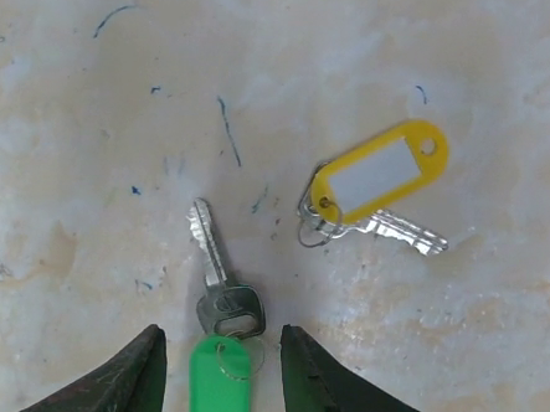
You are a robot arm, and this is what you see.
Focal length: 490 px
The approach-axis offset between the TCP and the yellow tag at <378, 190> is 0.046 metres.
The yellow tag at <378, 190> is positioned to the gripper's right.
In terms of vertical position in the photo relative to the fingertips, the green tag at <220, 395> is further down.
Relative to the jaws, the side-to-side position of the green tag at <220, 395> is 0.003 metres to the left.
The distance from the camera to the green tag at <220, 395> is 0.176 metres.
